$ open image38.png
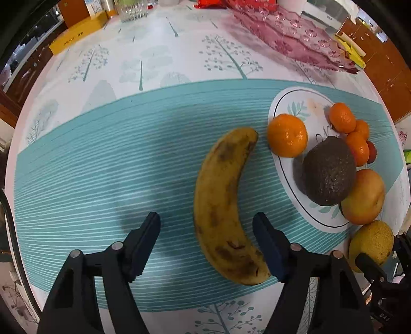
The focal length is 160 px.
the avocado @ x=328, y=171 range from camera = 10 centimetres
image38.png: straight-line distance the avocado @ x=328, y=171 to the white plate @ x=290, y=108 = 10 centimetres
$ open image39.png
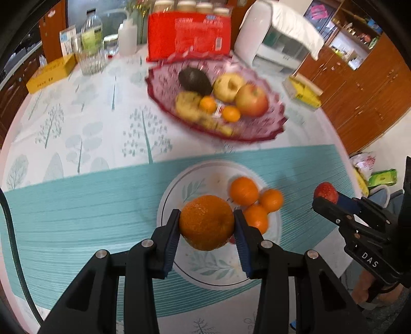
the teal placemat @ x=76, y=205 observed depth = 18 centimetres
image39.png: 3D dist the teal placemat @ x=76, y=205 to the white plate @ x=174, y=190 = 16 centimetres
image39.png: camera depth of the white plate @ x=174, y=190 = 23 centimetres
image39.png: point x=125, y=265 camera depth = 6 centimetres
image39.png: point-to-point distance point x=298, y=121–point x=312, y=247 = 35 centimetres
